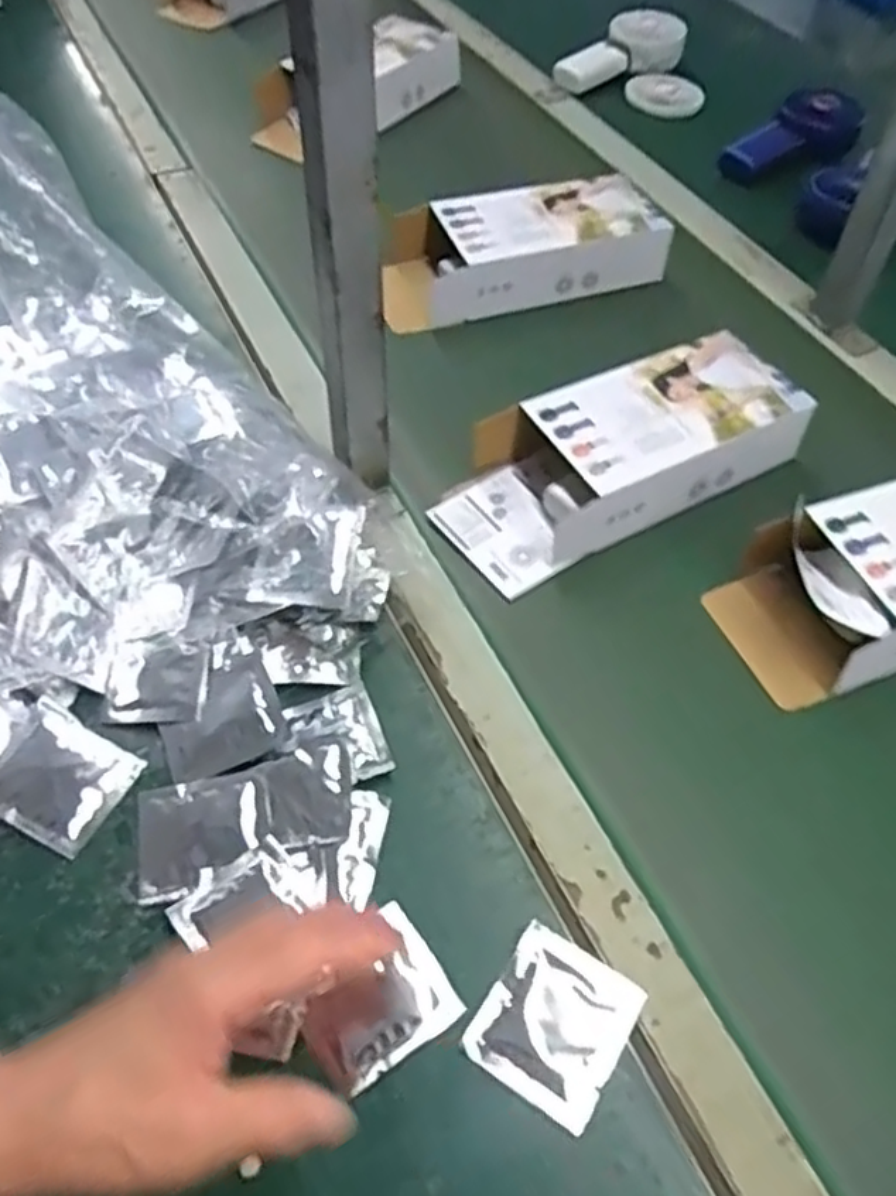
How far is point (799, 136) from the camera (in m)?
0.911
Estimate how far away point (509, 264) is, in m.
0.765
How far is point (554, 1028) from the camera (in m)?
0.415
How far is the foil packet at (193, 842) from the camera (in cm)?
46.7
